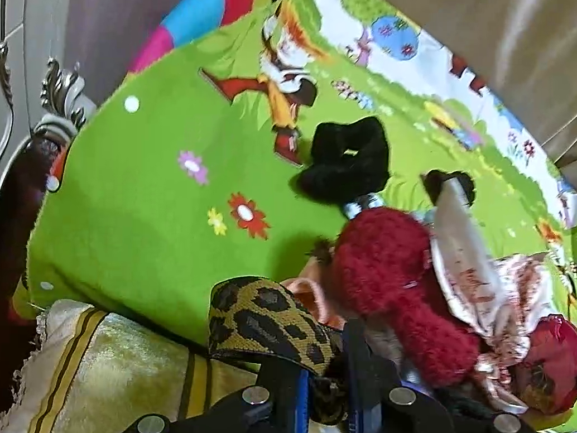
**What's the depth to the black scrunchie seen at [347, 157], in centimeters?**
It's 26.1 cm away.

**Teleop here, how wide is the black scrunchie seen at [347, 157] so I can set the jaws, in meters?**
Close to 0.068 m.

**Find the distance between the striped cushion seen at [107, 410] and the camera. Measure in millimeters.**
About 109 mm from the camera.

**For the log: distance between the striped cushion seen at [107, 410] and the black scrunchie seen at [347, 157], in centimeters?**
I'd say 23.0 cm.

